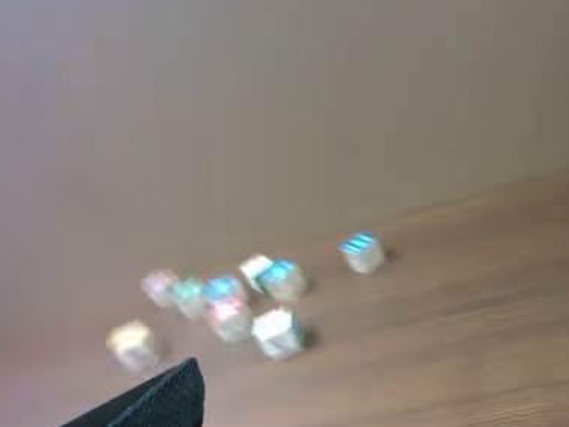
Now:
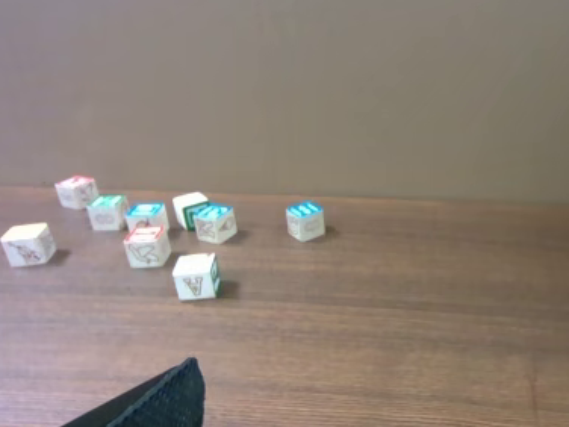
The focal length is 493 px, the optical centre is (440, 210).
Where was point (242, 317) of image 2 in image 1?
[330, 360]
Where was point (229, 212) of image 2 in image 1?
[294, 267]
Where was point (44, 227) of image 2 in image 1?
[146, 330]
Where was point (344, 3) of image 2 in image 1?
[336, 41]
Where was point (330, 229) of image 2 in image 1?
[390, 253]
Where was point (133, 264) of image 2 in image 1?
[226, 339]
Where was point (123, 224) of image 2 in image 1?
[208, 307]
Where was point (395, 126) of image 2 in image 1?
[421, 137]
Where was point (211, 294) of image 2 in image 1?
[297, 347]
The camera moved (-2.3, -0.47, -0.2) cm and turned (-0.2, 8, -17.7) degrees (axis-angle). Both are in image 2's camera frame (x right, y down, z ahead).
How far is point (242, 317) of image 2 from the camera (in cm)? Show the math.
Match in image 1: (330, 360)
Lens distortion: small
Corrected for the turn = (330, 360) rotated by (0.2, -8, 17.7) degrees = (213, 312)
Shift in x = 213 - 242 = -29 px
Pixels from centre = 213 - 440 = -227 px
Depth = (focal length × move right - pixels from centre × move ahead) / shift = (493 × (-2.3) - (-227) × (-0.2)) / (-29) = (-1133.9 - 45.4) / (-29) = -1179.3 / (-29) = 40.7 cm
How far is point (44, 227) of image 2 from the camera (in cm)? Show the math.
Match in image 1: (146, 330)
Lens distortion: small
Corrected for the turn = (146, 330) rotated by (0.2, -8, 17.7) degrees = (19, 224)
Shift in x = 19 - 44 = -25 px
Pixels from centre = 19 - 440 = -421 px
Depth = (focal length × move right - pixels from centre × move ahead) / shift = (493 × (-2.3) - (-421) × (-0.2)) / (-25) = (-1133.9 - 84.2) / (-25) = -1218.1 / (-25) = 48.7 cm
